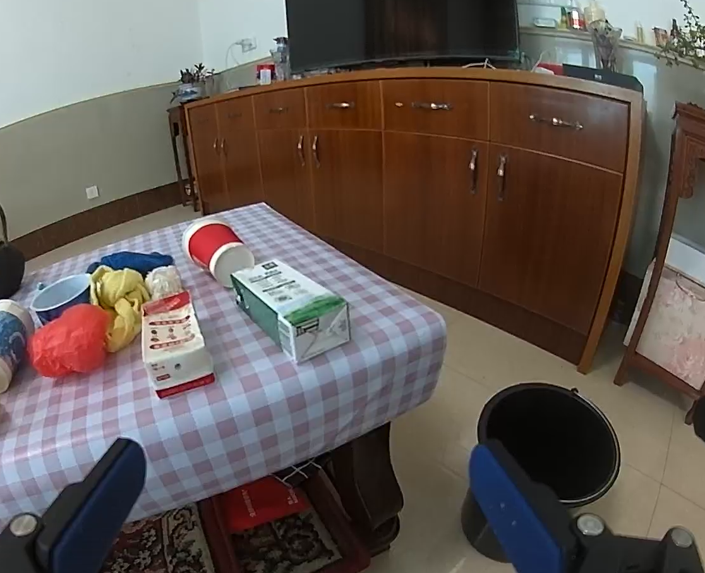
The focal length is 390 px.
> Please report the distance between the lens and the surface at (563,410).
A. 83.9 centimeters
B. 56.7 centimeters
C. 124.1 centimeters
B
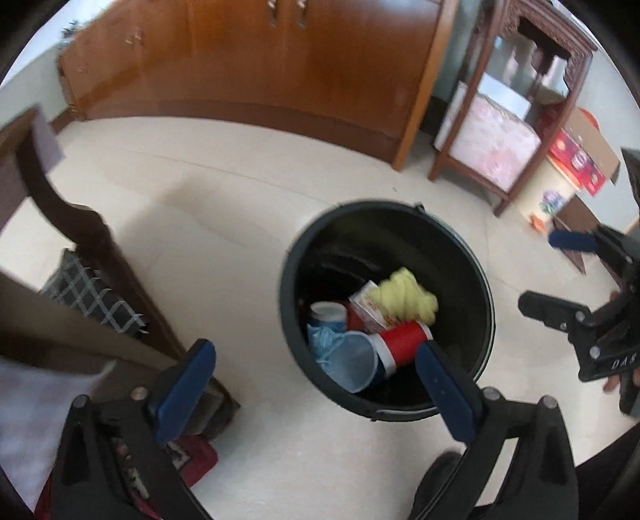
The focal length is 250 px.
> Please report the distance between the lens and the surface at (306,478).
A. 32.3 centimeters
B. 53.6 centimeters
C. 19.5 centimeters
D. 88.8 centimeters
A
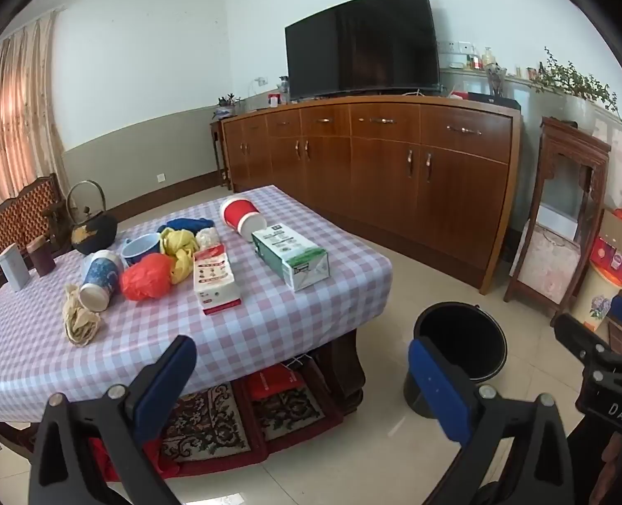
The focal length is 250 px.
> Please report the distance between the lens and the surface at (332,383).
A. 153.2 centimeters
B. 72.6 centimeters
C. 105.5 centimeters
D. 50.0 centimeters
D
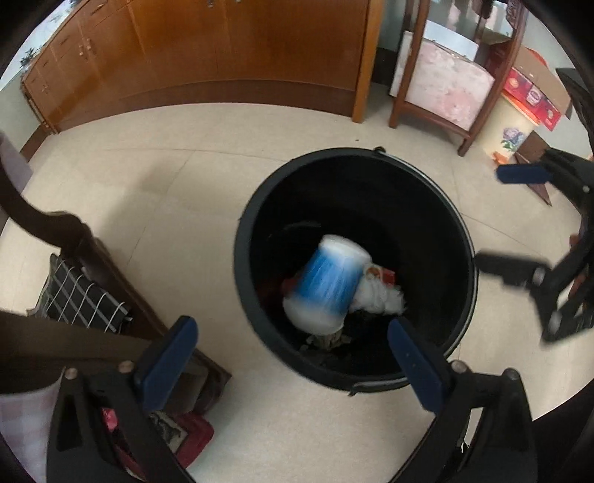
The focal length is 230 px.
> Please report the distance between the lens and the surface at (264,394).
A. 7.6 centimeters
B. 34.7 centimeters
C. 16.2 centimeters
B
